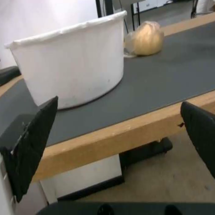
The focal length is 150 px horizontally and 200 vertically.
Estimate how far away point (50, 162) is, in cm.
19.4
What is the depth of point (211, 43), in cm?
37.6
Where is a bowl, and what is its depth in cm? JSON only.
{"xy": [73, 63], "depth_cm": 23.0}
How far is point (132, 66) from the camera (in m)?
0.373
